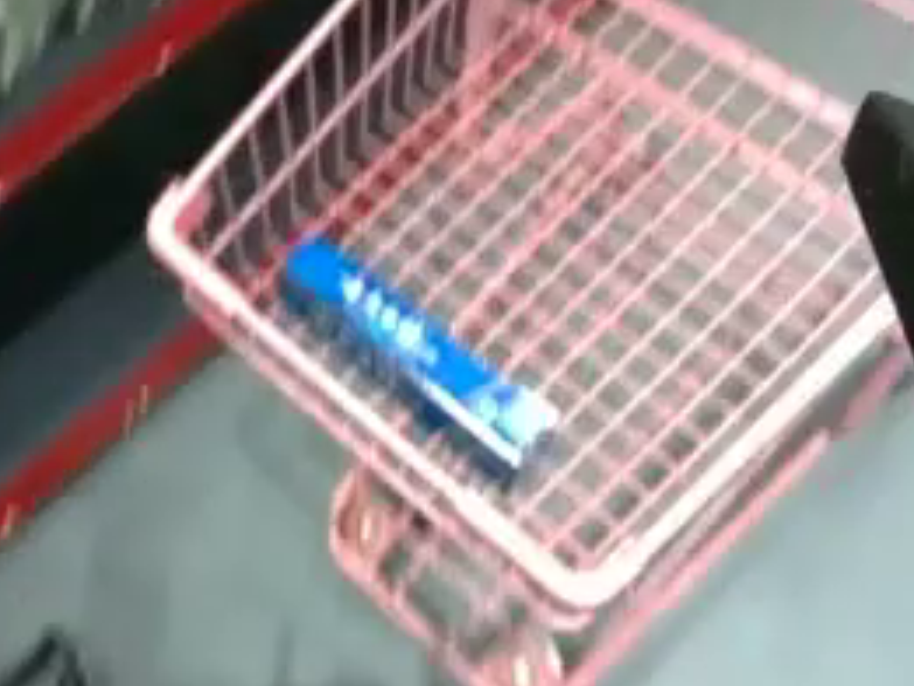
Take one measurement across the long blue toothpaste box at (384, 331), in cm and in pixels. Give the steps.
Real size ≈ 19.8 cm
Edges: (287, 259), (536, 446)
Size in the image = √((536 - 287)² + (446 - 259)²) = 311 px
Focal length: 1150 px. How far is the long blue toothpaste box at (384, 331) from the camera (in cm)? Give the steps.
Distance from the camera = focal length · real size / size in the image = 1150 · 19.8 / 311 = 73.2 cm
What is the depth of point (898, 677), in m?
1.144
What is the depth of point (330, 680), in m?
1.224
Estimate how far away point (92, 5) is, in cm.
100.2
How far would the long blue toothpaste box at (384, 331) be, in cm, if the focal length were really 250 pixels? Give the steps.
Distance from the camera = focal length · real size / size in the image = 250 · 19.8 / 311 = 15.9 cm
